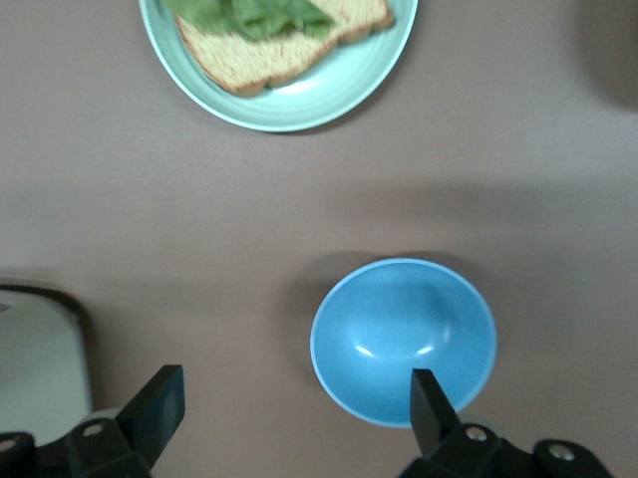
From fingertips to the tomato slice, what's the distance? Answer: I can't answer that: there isn't a tomato slice in the photo.
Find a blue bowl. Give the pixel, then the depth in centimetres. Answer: (404,338), 32.7 centimetres
